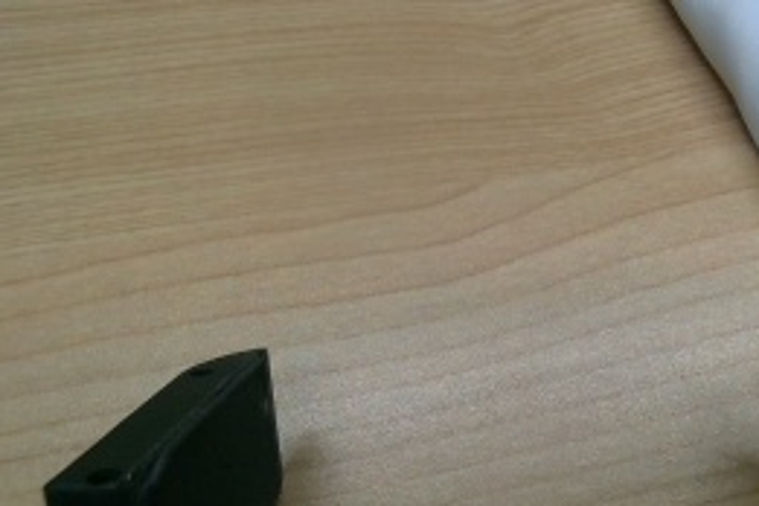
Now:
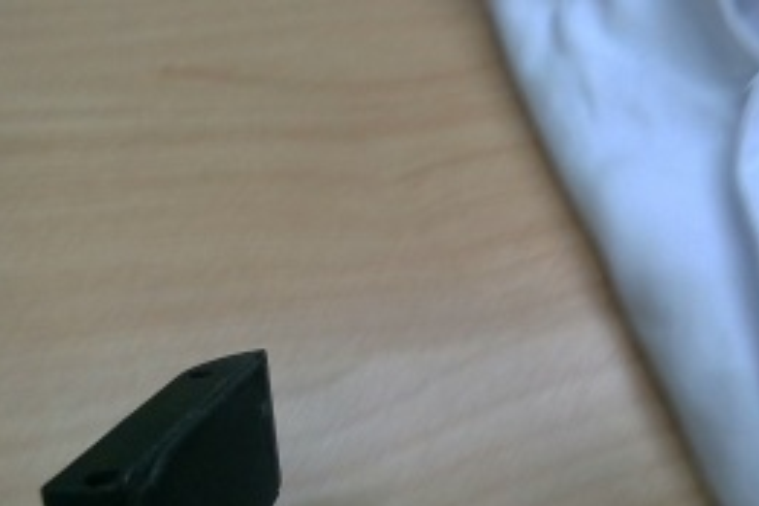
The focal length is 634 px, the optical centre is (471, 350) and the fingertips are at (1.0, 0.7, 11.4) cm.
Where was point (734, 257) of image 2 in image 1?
out of view
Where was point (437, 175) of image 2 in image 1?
[553, 22]
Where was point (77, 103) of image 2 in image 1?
out of view
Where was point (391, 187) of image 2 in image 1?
[506, 34]
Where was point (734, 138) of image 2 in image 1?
out of view
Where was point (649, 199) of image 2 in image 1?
out of view
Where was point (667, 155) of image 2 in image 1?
out of view
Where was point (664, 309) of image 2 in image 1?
out of view
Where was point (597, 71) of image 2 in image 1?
out of view
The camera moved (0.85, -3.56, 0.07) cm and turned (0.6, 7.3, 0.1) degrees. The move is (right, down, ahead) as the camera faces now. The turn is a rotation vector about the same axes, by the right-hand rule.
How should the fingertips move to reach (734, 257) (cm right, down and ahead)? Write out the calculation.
Match in image 1: out of view, so can't triangulate
Depth ~ 12.9 cm
Right of the camera = (x - centre x) * depth / focal length = (734 - 471) * 12.9 / 634 = 5.4 cm
Down from the camera = (y - centre y) * depth / focal length = (257 - 350) * 12.9 / 634 = -1.9 cm
From the fingertips = (right, down, depth) - fingertips = (5.4, -1.9, 12.9) - (1.0, 0.7, 11.4) = (4.4, -2.6, 1.5) cm
If I closed now, would that point be between the fingertips? no
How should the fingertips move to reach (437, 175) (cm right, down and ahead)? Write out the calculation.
Match in image 1: (553, 22)
Lens distortion: small
Without the rotation = (553, 22) rotated by (-0.6, -7.3, -0.1) degrees = (471, 33)
Disparity in y = 33 - 175 = -142 px
Pixels from centre = 33 - 350 = -317 px
Depth = (focal length * move down - pixels from centre * move ahead) / disparity = (634 * (-3.56) - (-317) * 0.07) / (-142) = (-2257.04 - (-22.19)) / (-142) = -2234.85 / (-142) = 15.7 cm
Right of the camera = (x - centre x) * depth / focal length = (437 - 471) * 15.7 / 634 = -0.8 cm
Down from the camera = (y - centre y) * depth / focal length = (175 - 350) * 15.7 / 634 = -4.3 cm
From the fingertips = (right, down, depth) - fingertips = (-0.8, -4.3, 15.7) - (1.0, 0.7, 11.4) = (-1.8, -5.0, 4.3) cm
If I closed now, would that point be between the fingertips? no
